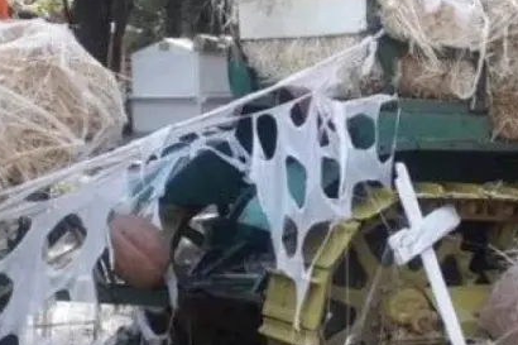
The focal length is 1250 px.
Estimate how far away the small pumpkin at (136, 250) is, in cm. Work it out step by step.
Endpoints: (139, 215), (139, 287)
Physical size ≈ 34.5 cm
Apparent size = 287 − 215 = 72 px
Depth = focal length × physical size ÷ apparent size = 1250 × 34.5 ÷ 72 = 599.0 cm
